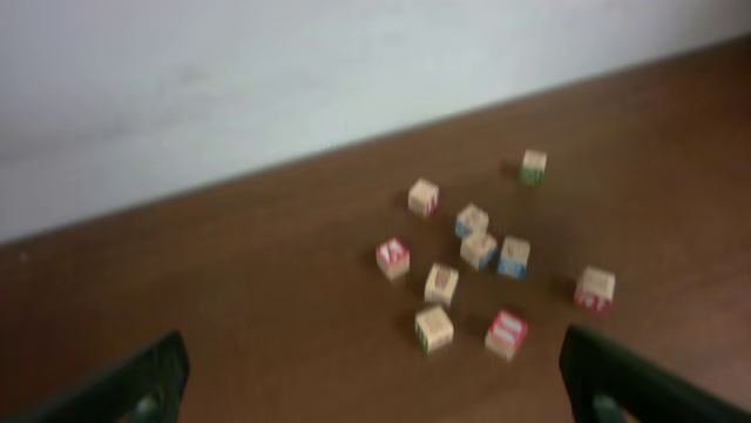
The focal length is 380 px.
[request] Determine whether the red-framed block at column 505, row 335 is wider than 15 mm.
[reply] Yes.
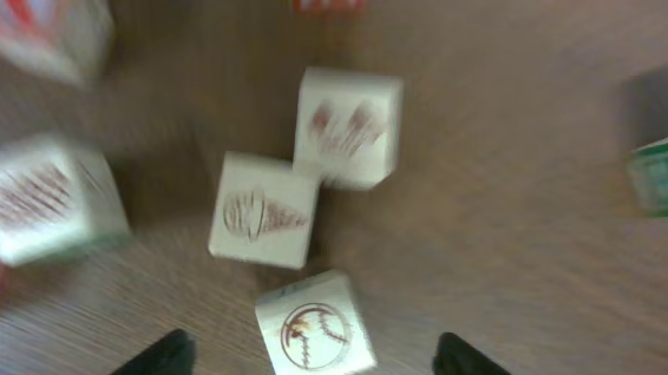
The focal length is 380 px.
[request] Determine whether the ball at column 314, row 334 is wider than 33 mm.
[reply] No.
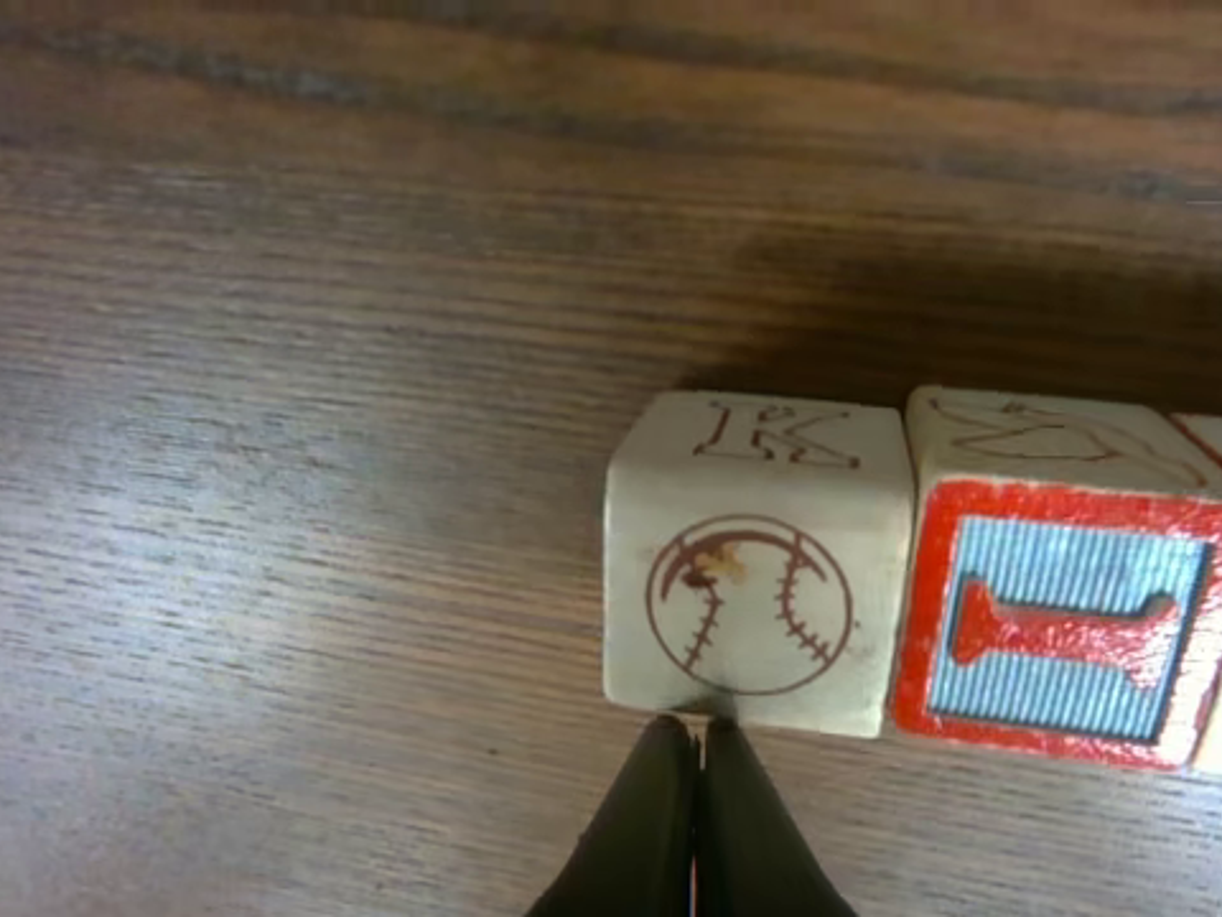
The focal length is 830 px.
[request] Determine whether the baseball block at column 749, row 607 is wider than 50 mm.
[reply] No.
